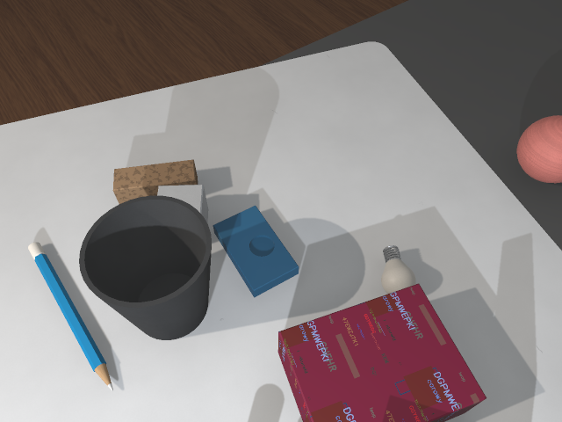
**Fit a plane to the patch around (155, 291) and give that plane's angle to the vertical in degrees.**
90 degrees.

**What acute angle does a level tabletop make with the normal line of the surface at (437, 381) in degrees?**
90 degrees.

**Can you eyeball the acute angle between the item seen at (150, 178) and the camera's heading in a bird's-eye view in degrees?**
79 degrees.

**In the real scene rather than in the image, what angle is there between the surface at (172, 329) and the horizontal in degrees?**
82 degrees.

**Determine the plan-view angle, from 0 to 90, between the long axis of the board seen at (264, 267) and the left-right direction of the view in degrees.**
59 degrees.

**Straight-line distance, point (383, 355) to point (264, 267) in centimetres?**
11 centimetres.

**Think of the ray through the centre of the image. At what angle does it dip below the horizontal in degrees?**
54 degrees.

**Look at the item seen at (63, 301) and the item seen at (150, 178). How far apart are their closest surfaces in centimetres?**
7 centimetres.

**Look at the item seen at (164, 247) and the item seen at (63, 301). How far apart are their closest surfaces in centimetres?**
3 centimetres.

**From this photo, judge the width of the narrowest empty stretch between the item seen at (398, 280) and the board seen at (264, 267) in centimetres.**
6 centimetres.

